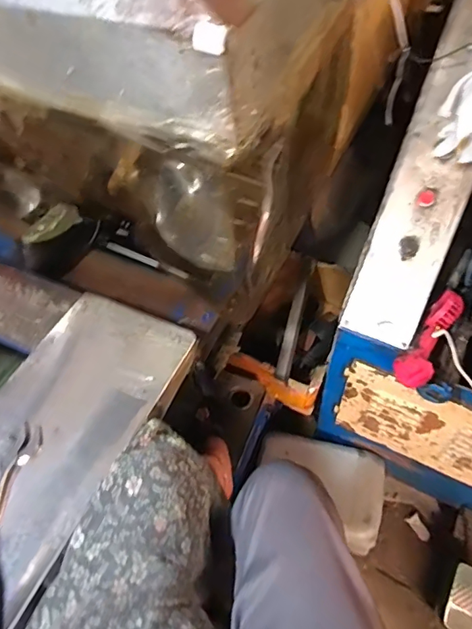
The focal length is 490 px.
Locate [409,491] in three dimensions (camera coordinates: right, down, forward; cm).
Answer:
(47.0, 47.5, 134.9)

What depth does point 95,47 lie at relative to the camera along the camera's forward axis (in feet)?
1.866

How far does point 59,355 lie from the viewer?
744mm

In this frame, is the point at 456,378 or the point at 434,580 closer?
the point at 456,378

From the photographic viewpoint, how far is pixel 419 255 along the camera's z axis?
876mm

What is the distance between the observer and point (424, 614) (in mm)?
1189

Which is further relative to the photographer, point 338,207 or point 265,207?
point 338,207

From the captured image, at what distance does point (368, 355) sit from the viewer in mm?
928

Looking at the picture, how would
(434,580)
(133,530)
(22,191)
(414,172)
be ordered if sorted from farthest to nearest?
(434,580) > (22,191) > (414,172) > (133,530)

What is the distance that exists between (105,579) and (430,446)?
2.551ft

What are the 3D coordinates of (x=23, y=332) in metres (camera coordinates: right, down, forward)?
(-0.353, 0.029, 0.807)

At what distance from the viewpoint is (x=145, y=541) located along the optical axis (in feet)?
1.852

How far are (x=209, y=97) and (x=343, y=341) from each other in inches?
21.48

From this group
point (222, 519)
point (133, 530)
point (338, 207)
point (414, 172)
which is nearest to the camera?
point (133, 530)

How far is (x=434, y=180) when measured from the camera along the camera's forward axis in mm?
857

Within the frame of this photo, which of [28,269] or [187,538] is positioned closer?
[187,538]

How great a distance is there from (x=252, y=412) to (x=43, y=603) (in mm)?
668

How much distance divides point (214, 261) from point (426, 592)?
0.952m

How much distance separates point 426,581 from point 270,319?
2.466 feet

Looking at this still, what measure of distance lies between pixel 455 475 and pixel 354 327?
0.498 metres

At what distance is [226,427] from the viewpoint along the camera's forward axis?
1125mm

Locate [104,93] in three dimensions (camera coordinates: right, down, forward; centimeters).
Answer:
(-17.1, -28.9, 62.2)

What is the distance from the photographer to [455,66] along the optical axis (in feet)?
2.636
